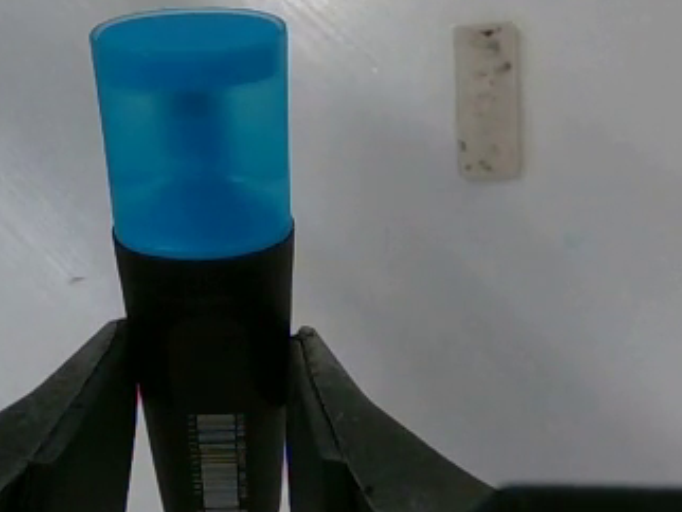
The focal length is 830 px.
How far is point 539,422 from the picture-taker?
33.3 cm

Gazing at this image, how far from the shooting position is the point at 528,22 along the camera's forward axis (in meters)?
0.302

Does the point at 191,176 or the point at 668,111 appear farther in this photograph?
the point at 668,111

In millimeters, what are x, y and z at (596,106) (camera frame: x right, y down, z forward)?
(90, -53, 307)

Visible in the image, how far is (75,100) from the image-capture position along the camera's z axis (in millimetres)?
318

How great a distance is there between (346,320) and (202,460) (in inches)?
9.61

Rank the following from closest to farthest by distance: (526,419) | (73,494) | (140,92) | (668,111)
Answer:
(73,494), (140,92), (668,111), (526,419)

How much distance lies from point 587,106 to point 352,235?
0.316 feet

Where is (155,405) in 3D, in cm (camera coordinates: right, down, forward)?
(-2.3, 1.9, 10.2)

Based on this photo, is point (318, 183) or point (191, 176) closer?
point (191, 176)

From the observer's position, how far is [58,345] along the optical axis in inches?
13.42

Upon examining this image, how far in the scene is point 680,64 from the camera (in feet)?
0.991

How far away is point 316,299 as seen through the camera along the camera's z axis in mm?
329

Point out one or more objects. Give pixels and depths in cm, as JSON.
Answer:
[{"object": "tiny beige eraser", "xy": [488, 100], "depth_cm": 29.9}, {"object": "highlighter", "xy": [191, 157], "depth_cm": 11.1}]

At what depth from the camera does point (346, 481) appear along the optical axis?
0.081 meters

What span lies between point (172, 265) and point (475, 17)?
0.704 feet

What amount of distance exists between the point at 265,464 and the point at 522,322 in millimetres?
252

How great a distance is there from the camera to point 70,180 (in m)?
0.325
